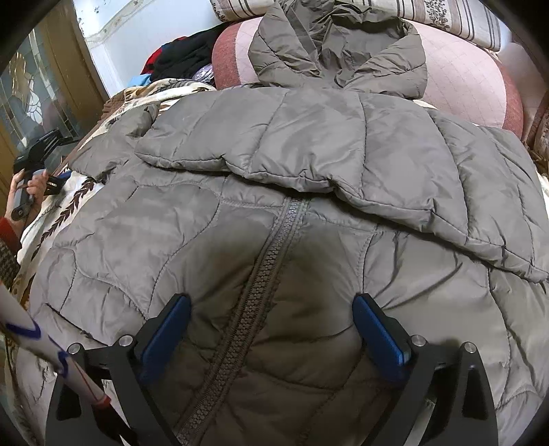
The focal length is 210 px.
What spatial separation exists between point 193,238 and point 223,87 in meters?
0.466

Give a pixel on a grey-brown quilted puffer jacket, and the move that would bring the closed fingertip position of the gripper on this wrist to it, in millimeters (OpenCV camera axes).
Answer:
(275, 213), offset (1, -51, -4)

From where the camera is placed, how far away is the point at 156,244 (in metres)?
0.121

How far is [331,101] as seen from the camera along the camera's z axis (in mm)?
147

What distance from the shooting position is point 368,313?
7.5 centimetres

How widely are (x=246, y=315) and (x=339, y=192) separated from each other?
8.2 cm

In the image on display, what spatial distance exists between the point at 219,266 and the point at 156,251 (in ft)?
0.153

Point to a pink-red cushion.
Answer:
[474,86]

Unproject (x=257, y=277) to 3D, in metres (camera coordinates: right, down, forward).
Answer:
(-0.007, 0.020, 0.101)

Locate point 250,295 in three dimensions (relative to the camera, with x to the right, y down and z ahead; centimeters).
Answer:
(-1.0, 2.8, 9.6)

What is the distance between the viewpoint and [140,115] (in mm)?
232

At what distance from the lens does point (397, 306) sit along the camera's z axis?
0.079m

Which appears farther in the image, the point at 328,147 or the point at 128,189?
the point at 128,189

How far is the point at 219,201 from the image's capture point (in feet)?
0.451

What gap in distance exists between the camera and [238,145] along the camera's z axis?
13.6cm

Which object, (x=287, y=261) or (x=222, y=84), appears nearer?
(x=287, y=261)

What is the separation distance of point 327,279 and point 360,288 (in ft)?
0.054

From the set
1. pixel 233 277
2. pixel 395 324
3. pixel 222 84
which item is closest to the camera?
pixel 395 324

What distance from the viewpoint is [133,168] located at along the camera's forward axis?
18.5cm
